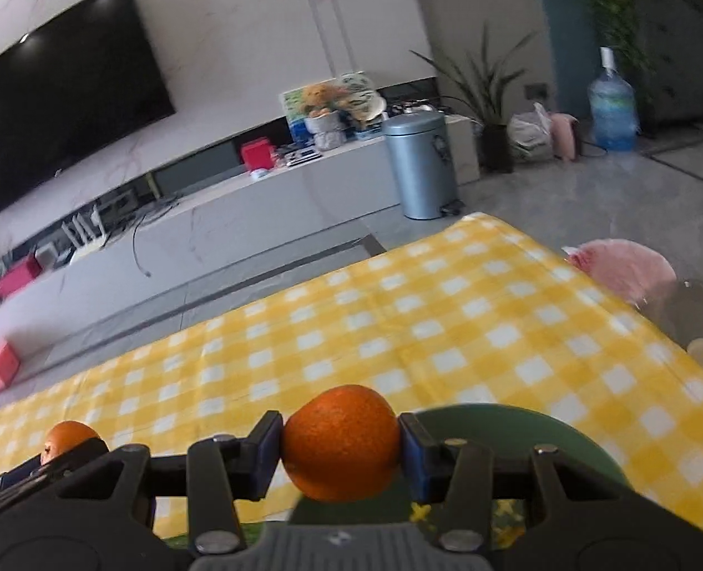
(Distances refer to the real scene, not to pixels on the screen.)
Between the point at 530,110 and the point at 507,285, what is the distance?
194.5 centimetres

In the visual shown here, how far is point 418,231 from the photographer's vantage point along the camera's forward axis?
5.035 feet

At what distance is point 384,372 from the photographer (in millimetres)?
395

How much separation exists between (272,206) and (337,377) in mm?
1327

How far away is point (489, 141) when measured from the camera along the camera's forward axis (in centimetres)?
178.5

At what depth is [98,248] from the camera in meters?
1.518

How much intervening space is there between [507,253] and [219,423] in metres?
0.399

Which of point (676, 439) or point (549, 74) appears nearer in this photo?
point (676, 439)

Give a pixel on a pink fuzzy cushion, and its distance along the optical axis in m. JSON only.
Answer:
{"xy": [625, 272], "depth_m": 0.746}

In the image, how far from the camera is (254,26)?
4.924 feet

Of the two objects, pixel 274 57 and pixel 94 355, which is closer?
pixel 94 355

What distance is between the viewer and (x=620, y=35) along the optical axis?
1.659 metres

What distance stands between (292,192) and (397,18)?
971mm

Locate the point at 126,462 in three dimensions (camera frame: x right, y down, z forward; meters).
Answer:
(-0.048, 0.037, 0.074)

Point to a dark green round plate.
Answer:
(541,438)

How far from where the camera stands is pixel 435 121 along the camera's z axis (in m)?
1.420

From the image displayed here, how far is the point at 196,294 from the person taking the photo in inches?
61.36

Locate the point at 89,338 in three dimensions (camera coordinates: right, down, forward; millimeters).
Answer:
(-1120, 205, 1519)
